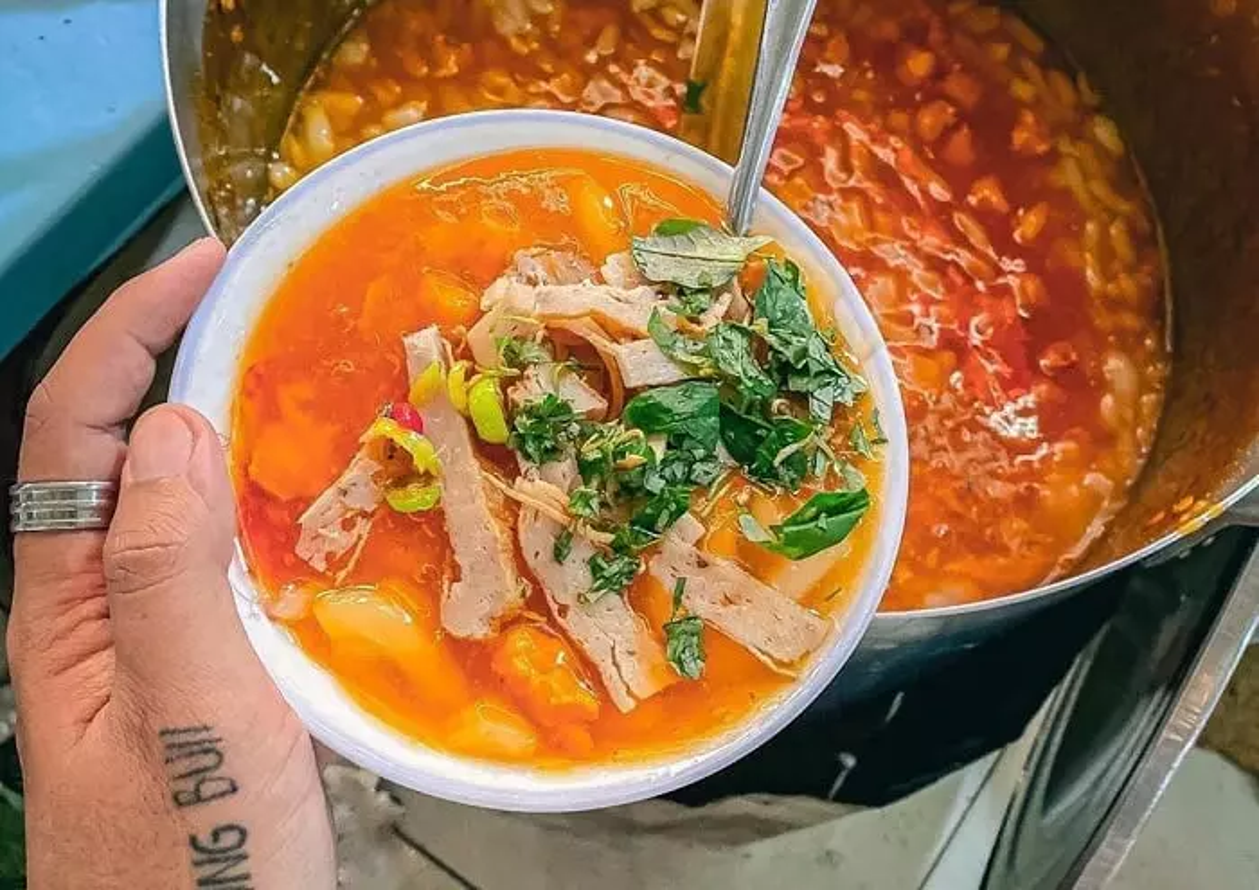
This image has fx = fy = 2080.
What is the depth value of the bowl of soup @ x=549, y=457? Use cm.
Looks like 37.2 cm.

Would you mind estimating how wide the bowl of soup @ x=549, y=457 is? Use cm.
Roughly 13.3 cm.

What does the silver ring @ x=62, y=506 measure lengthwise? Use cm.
2.1 cm.

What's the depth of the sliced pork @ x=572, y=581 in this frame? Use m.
Its depth is about 0.372 m.

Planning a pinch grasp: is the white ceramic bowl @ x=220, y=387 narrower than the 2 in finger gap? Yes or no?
No.

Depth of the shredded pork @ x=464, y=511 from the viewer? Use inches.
Roughly 14.7 in.

